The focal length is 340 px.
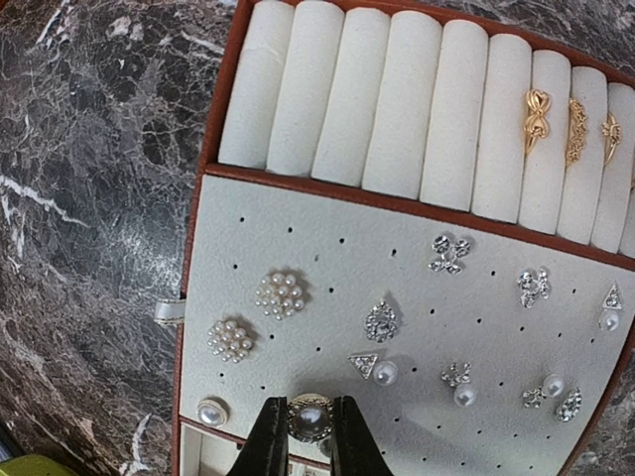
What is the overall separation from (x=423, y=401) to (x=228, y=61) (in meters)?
0.120

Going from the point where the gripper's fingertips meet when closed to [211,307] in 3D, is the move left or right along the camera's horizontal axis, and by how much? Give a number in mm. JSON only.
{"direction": "left", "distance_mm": 30}

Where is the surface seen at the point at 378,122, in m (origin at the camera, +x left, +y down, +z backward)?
(-0.019, -0.032, -0.088)

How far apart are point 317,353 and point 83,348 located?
134mm

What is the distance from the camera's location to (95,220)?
0.136 m

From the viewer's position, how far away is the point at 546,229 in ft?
0.264

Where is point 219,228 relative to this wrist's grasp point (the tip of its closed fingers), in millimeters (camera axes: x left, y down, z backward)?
(26, -55, -4)

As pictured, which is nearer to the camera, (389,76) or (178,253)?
(389,76)

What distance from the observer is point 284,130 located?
94 millimetres

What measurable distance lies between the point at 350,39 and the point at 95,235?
13.4 cm

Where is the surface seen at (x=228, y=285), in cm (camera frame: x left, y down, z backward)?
(2.4, 1.4, -9.9)

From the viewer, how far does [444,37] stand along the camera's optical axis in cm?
8.2

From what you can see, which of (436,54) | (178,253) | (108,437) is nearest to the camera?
(436,54)

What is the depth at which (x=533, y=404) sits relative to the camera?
0.083 metres

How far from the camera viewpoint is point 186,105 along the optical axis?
0.400ft

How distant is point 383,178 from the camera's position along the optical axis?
0.291 feet

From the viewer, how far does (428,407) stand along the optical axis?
0.298ft

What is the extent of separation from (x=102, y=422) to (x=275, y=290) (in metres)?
0.154

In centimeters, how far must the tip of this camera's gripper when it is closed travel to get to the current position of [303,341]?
2.2

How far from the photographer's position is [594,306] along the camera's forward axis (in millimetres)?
77

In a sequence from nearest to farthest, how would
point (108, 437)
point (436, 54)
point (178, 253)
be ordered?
point (436, 54), point (178, 253), point (108, 437)

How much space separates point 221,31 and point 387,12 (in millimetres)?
68

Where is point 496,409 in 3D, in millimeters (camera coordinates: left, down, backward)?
(-59, 54, -87)

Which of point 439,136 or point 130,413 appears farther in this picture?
point 130,413

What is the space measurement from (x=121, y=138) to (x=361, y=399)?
0.139 meters

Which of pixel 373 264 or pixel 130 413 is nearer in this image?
pixel 373 264

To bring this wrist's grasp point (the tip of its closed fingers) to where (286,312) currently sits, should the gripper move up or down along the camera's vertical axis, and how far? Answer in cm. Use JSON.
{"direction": "up", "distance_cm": 3.1}
